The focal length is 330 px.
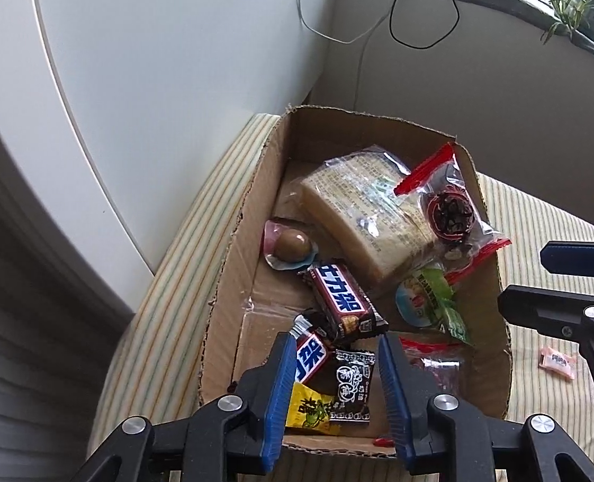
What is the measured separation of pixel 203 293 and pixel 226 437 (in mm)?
180

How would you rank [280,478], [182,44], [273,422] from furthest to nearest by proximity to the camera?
1. [182,44]
2. [280,478]
3. [273,422]

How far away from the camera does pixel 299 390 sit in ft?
0.571

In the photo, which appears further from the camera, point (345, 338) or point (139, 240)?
point (139, 240)

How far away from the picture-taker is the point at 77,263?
0.513 feet

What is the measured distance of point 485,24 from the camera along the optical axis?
455 millimetres

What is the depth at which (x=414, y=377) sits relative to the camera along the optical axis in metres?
0.083

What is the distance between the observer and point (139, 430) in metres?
0.064

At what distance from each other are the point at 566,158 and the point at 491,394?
2.500 feet

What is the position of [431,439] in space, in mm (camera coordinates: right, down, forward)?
(31, 47, 62)

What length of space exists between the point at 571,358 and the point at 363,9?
0.671 m

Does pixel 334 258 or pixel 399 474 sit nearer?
pixel 399 474

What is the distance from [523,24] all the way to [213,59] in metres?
0.595

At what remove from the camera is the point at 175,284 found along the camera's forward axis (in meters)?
0.241

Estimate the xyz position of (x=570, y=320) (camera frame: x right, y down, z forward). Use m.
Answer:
(0.098, 0.028, 0.085)

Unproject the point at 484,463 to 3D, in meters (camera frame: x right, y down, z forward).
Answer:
(0.037, 0.046, 0.047)

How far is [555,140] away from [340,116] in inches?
25.67

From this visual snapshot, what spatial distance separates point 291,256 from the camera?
0.243 metres

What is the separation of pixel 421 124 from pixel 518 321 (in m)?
0.682

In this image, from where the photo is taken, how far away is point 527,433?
53 mm

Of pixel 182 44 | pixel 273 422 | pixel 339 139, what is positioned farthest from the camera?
pixel 339 139

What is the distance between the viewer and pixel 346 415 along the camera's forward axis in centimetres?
17.9

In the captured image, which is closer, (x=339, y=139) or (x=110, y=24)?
(x=110, y=24)
